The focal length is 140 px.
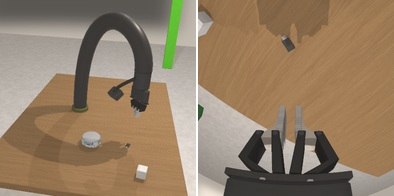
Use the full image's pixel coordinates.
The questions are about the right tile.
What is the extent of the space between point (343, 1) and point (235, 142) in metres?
1.73

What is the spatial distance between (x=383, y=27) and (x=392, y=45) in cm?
4.4

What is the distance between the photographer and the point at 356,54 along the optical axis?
23.0 centimetres

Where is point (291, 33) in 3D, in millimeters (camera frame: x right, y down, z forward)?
(-9, -112, 219)

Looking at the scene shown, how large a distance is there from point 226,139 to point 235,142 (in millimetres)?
122

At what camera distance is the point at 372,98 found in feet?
0.93

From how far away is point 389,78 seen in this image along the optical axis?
250 millimetres

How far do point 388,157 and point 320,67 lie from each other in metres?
0.51

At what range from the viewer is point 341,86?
0.893 ft

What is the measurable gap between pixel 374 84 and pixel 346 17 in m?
0.15

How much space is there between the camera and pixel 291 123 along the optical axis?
345 mm

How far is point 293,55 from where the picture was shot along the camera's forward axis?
0.795 feet

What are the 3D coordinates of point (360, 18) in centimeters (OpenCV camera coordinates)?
(11.0, -14.0, 19.0)

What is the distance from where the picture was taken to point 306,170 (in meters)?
1.83

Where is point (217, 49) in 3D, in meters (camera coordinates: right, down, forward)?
(-0.167, -0.101, 0.240)

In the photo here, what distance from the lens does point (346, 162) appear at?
458 mm

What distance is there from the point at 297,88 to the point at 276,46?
0.10m

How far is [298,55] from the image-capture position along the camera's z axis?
24.2cm
